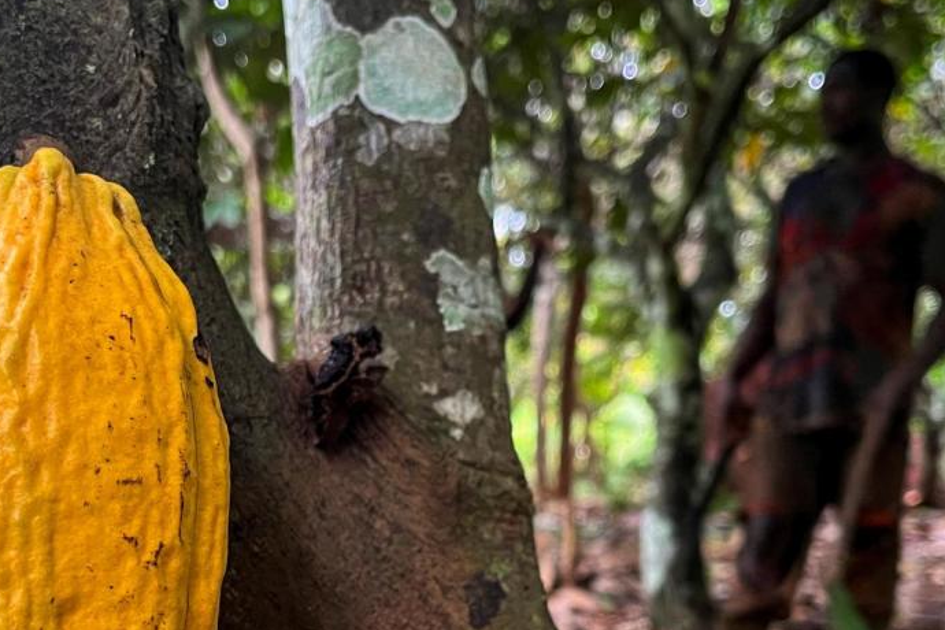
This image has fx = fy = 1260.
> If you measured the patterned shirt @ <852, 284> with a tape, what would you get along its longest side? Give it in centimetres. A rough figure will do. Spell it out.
seventy-four centimetres
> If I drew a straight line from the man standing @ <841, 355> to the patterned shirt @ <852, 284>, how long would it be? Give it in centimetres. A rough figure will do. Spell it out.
eighteen centimetres
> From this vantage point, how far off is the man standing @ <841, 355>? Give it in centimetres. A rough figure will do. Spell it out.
three hundred twenty-four centimetres
